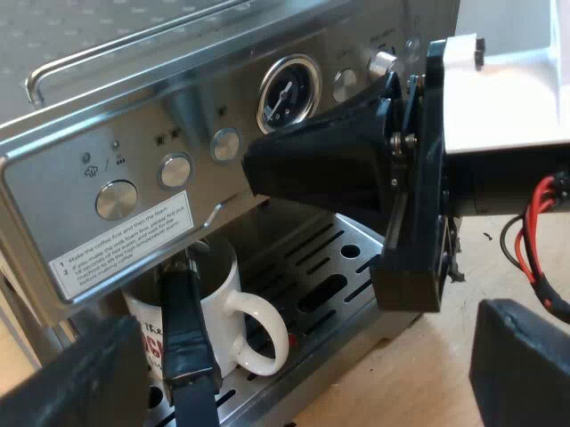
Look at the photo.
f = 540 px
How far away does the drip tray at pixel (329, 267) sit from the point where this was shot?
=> About 49.7 centimeters
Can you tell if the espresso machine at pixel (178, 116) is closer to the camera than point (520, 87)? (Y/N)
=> N
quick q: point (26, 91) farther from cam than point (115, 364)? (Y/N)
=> Y
